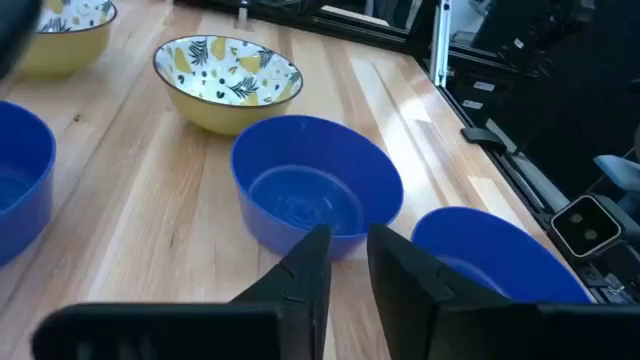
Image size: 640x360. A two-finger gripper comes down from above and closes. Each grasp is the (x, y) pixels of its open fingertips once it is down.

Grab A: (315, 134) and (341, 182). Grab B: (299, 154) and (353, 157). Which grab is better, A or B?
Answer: A

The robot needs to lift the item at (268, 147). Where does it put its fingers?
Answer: [[198, 204], [274, 190]]

